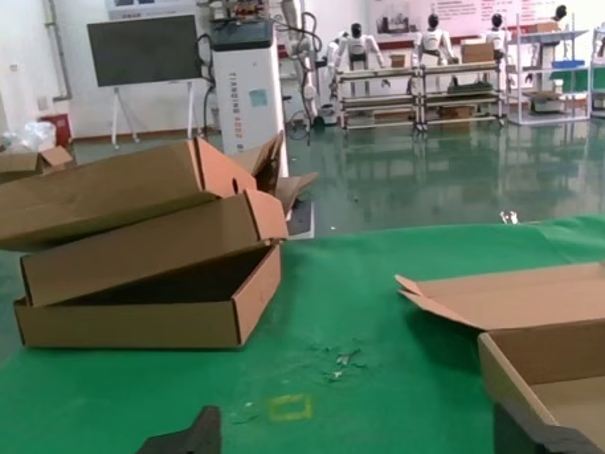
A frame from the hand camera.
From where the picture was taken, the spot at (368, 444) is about 1.3 ft away.
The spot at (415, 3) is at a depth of 20.4 ft.
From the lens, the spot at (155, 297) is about 2.1 ft away.
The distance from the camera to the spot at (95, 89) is 22.0 ft.
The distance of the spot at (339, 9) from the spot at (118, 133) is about 10.5 ft.
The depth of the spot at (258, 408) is 1.5 ft.
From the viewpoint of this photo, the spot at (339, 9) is 20.6 ft away.
